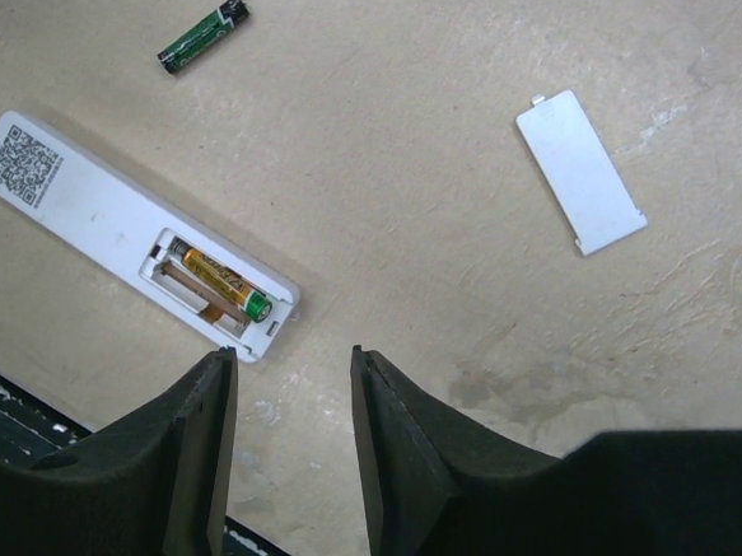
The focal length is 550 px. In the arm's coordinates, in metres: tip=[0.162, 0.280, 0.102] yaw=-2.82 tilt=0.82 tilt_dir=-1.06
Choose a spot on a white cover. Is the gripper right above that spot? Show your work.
White cover: at (581, 173)
Going straight down, the gripper lands at: (336, 317)
Gap right in the picture ≈ 0.096 m
Gap up in the picture ≈ 0.059 m
Picture right, in the arm's axes = (cos(yaw), sin(yaw)) = (cos(-2.82), sin(-2.82)) = (-0.949, -0.316)
Picture up, in the arm's axes = (-sin(yaw), cos(yaw)) = (0.316, -0.949)
Move = gap right · picture right + gap up · picture up = 0.096 · (-0.949, -0.316) + 0.059 · (0.316, -0.949) = (-0.072, -0.086) m
Goal = tip + move = (0.162, 0.280) + (-0.072, -0.086) = (0.090, 0.194) m
Length of the move = √((-0.072)² + (-0.086)²) = 0.112 m
Lined up (within 0.02 m)? 0.112 ≥ 0.02, so no
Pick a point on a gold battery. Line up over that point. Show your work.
Gold battery: at (224, 281)
Going straight down, the gripper lands at: (336, 317)
Gap right in the picture ≈ -0.042 m
Gap up in the picture ≈ 0.016 m
Picture right, in the arm's axes = (cos(yaw), sin(yaw)) = (cos(-2.82), sin(-2.82)) = (-0.949, -0.316)
Picture up, in the arm's axes = (-sin(yaw), cos(yaw)) = (0.316, -0.949)
Move = gap right · picture right + gap up · picture up = -0.042 · (-0.949, -0.316) + 0.016 · (0.316, -0.949) = (0.045, -0.002) m
Goal = tip + move = (0.162, 0.280) + (0.045, -0.002) = (0.207, 0.278) m
Length of the move = √(0.045² + (-0.002)²) = 0.045 m
Lined up before moving (within 0.02 m)? 0.045 ≥ 0.02, so no
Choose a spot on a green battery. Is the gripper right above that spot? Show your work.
Green battery: at (204, 34)
Going straight down, the gripper lands at: (336, 317)
Gap right in the picture ≈ -0.053 m
Gap up in the picture ≈ 0.118 m
Picture right, in the arm's axes = (cos(yaw), sin(yaw)) = (cos(-2.82), sin(-2.82)) = (-0.949, -0.316)
Picture up, in the arm's axes = (-sin(yaw), cos(yaw)) = (0.316, -0.949)
Move = gap right · picture right + gap up · picture up = -0.053 · (-0.949, -0.316) + 0.118 · (0.316, -0.949) = (0.088, -0.095) m
Goal = tip + move = (0.162, 0.280) + (0.088, -0.095) = (0.250, 0.185) m
Length of the move = √(0.088² + (-0.095)²) = 0.129 m
Lined up (within 0.02 m)? 0.129 ≥ 0.02, so no
